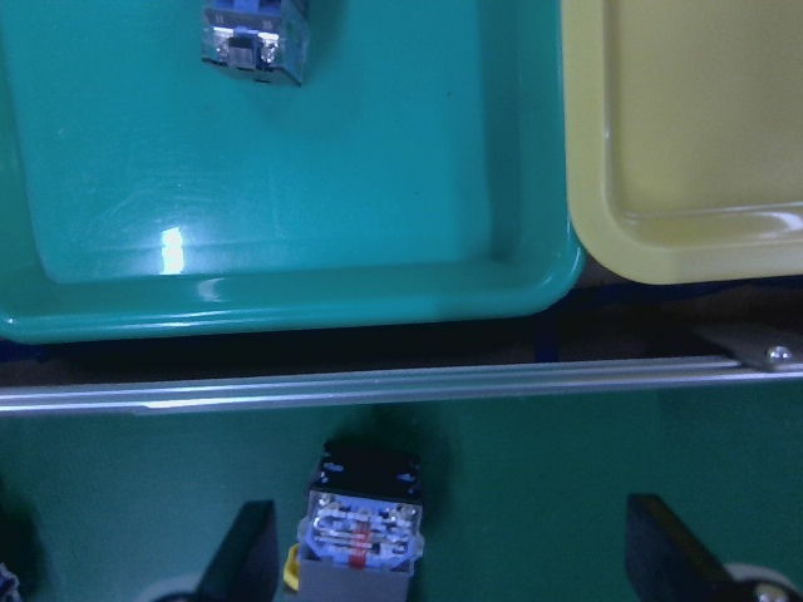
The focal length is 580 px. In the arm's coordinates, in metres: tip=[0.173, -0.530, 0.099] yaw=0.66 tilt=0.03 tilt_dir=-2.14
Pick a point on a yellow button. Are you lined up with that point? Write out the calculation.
Yellow button: at (291, 570)
Where the gripper would land: (443, 465)
Error right in the picture: about -0.051 m
Error up in the picture: about -0.033 m
Picture right, in the arm's axes = (cos(yaw), sin(yaw)) = (cos(0.66), sin(0.66)) = (0.790, 0.613)
Picture up, in the arm's axes = (-sin(yaw), cos(yaw)) = (-0.613, 0.790)
Move = error right * picture right + error up * picture up = -0.051 * (0.790, 0.613) + (-0.033) * (-0.613, 0.790) = (-0.020, -0.057) m
New position = tip + move = (0.173, -0.530) + (-0.020, -0.057) = (0.153, -0.587) m
Length of the move = sqrt((-0.020)^2 + (-0.057)^2) = 0.060 m
Lined up (within 0.02 m)? 0.060 >= 0.02, so no
